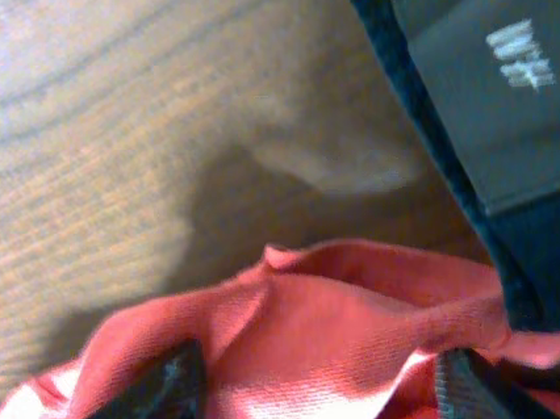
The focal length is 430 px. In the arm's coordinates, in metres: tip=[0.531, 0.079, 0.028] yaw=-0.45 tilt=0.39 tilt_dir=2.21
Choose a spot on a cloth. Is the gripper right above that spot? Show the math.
Cloth: pixel (324, 331)
Going straight down, the gripper lands at: (317, 371)
Error right in the image ≈ -0.002 m
Error up in the image ≈ 0.005 m
Image right, in the arm's axes = (cos(yaw), sin(yaw)) = (cos(-0.45), sin(-0.45)) = (0.900, -0.435)
Image up, in the arm's axes = (-sin(yaw), cos(yaw)) = (0.435, 0.900)
Move = error right * image right + error up * image up = -0.002 * (0.900, -0.435) + 0.005 * (0.435, 0.900) = (0.000, 0.005) m
New position = tip + move = (0.531, 0.079) + (0.000, 0.005) = (0.531, 0.084) m
Length of the move = sqrt(0.000^2 + 0.005^2) = 0.005 m
Lined up (within 0.02 m)? 0.005 < 0.02, so yes
